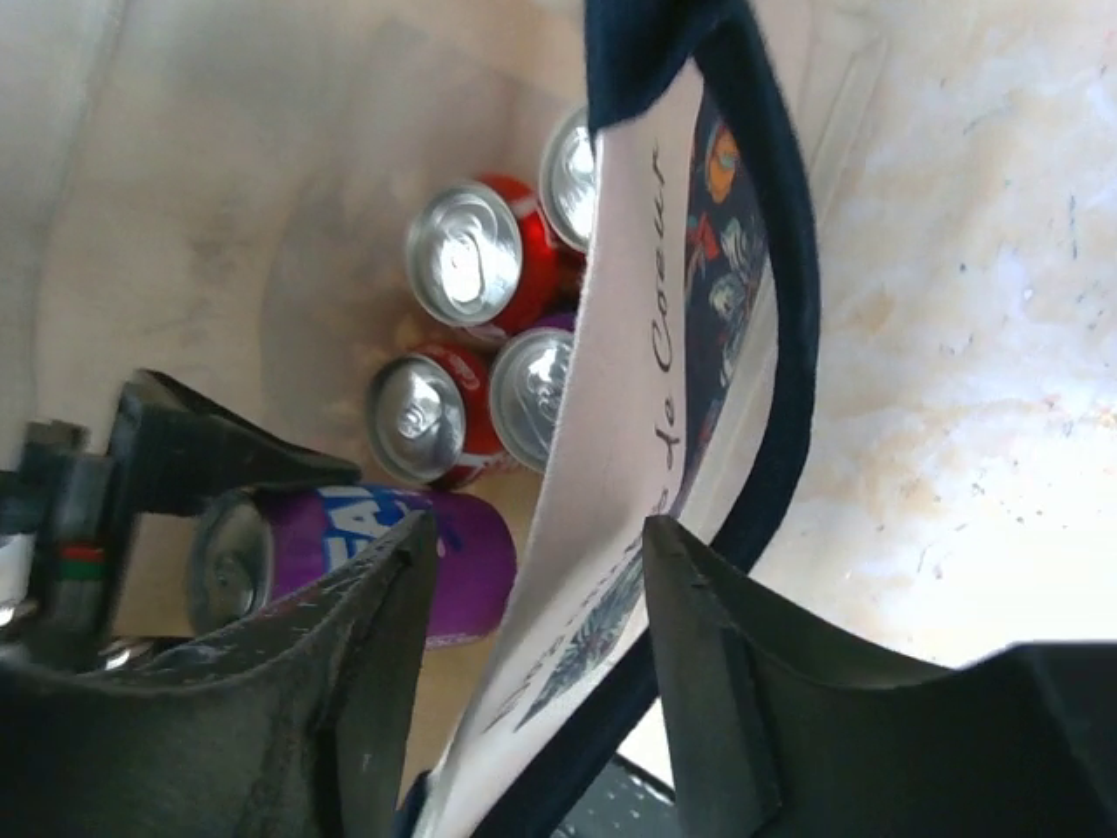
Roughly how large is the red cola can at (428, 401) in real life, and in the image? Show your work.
Actual size ≈ 5.8 cm
Edge pixels: (414, 350), (452, 488)
Size in pixels = sqrt((452 - 414)^2 + (488 - 350)^2) = 143 px
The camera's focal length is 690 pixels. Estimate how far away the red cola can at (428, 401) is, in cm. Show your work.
Distance from the camera = focal length * actual size / size in pixels = 690 * 5.8 / 143 = 28.0 cm
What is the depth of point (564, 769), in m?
0.171
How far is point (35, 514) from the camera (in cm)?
13.8
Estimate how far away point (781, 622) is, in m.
0.086
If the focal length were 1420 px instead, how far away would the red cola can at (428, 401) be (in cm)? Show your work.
Distance from the camera = focal length * actual size / size in pixels = 1420 * 5.8 / 143 = 57.6 cm
